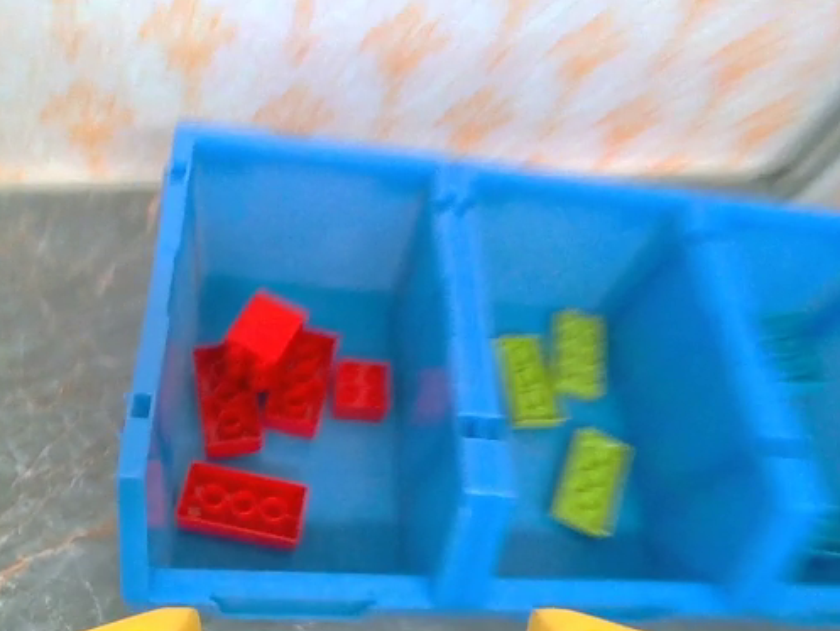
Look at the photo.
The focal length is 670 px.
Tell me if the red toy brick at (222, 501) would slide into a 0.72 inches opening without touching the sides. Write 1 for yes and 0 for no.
0
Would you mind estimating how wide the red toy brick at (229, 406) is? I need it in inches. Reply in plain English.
Something like 1.3 inches.
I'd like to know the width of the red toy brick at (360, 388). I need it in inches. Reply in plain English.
I'd estimate 1.3 inches.
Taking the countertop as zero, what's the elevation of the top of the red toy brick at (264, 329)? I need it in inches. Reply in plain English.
It reaches 2.3 inches.
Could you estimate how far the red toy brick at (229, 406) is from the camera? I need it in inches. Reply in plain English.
Approximately 14.7 inches.
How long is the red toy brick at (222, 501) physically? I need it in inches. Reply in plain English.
It's about 2.5 inches long.
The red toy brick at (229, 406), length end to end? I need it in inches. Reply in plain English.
2.5 inches or so.
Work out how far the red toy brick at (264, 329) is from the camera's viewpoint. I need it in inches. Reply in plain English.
The depth is 14.3 inches.
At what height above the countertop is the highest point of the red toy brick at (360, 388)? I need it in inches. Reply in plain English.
It reaches 0.9 inches.
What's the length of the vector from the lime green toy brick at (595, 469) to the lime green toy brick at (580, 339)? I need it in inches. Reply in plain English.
I get 3.9 inches.
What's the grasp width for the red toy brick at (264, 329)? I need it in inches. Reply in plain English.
I'd estimate 1.2 inches.
